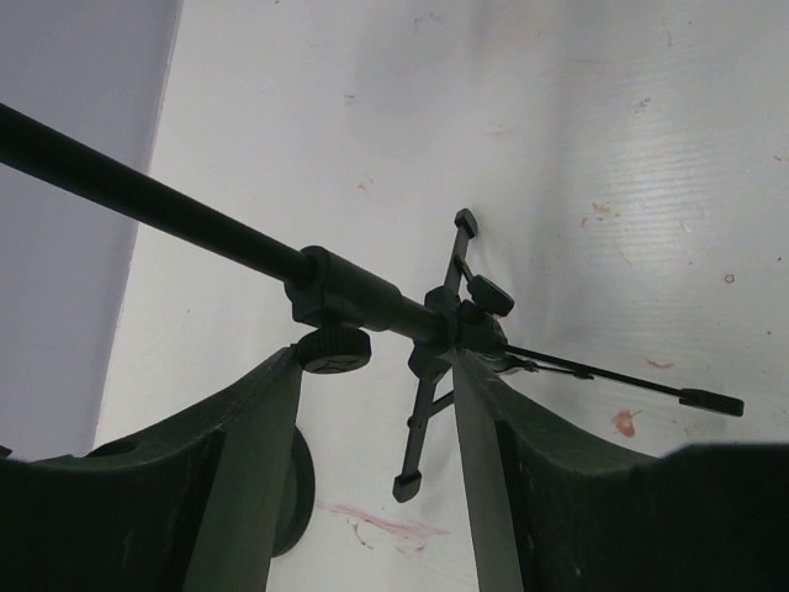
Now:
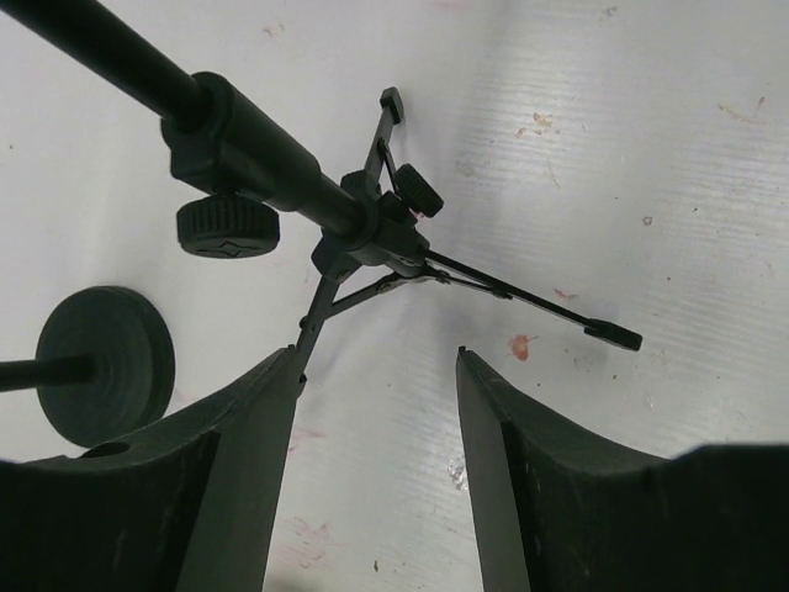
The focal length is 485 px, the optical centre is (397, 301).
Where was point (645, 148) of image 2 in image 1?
[708, 212]
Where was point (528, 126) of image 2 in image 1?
[589, 215]
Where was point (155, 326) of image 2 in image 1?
[296, 442]
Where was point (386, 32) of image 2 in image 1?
[452, 166]
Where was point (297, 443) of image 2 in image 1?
[427, 541]
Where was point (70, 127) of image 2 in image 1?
[226, 289]
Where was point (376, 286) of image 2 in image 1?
hidden
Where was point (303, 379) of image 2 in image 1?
[418, 475]
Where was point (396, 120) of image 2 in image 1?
[470, 235]
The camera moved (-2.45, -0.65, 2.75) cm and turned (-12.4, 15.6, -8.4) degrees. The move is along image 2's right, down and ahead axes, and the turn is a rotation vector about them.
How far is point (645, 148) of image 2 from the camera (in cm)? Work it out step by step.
Same point in image 1: (708, 212)
Lens distortion: small
Corrected for the turn = (708, 212) rotated by (12.4, -15.6, 8.4) degrees = (572, 151)
Disparity in x = 572 - 645 = -73 px
Pixels from centre = 572 - 397 = 175 px
Depth = (focal length · move right - pixels from centre · move ahead) / disparity = (485 · (-2.45) - 175 · 2.75) / (-73) = (-1188.25 - 481.25) / (-73) = -1669.5 / (-73) = 22.9 cm
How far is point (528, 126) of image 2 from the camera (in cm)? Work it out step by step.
Same point in image 1: (589, 215)
Lens distortion: small
Corrected for the turn = (589, 215) rotated by (12.4, -15.6, 8.4) degrees = (472, 131)
Disparity in x = 472 - 528 = -56 px
Pixels from centre = 472 - 397 = 75 px
Depth = (focal length · move right - pixels from centre · move ahead) / disparity = (485 · (-2.45) - 75 · 2.75) / (-56) = (-1188.25 - 206.25) / (-56) = -1394.5 / (-56) = 24.9 cm
